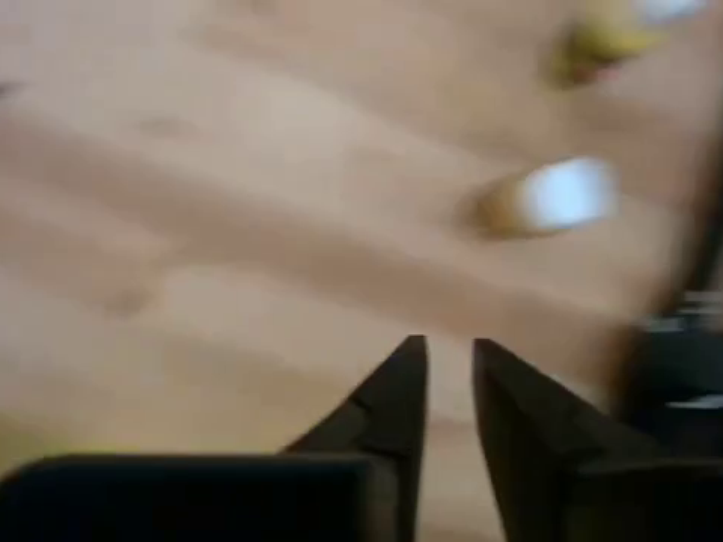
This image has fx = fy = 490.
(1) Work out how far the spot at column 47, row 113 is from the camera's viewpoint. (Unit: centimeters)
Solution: 27.9cm
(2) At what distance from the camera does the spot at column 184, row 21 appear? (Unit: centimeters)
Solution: 27.8cm
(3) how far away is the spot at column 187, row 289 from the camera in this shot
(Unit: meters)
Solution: 0.286m
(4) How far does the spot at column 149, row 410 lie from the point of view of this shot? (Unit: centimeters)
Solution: 28.9cm
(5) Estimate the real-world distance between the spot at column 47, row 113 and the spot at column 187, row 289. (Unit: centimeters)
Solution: 12.0cm
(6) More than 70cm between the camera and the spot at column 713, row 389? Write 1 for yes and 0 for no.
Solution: 0
